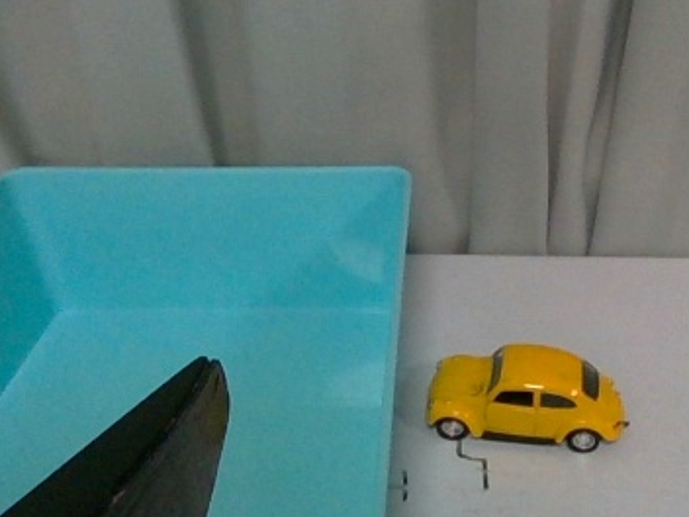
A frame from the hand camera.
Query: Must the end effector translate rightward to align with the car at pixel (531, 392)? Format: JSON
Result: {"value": true}
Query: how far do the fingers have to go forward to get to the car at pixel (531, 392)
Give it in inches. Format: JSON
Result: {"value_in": 8.4}
